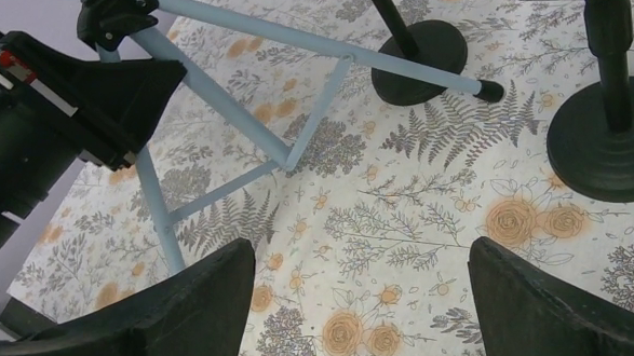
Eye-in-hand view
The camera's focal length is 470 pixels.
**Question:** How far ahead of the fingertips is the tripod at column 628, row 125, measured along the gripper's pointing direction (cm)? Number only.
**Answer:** 17

